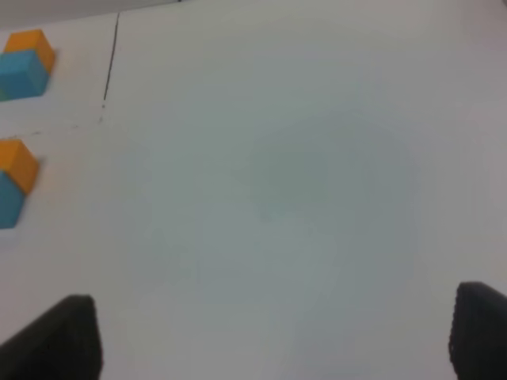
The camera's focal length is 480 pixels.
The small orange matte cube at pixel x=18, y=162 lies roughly 377mm from the fingertips.
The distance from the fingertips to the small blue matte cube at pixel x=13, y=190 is 369mm.
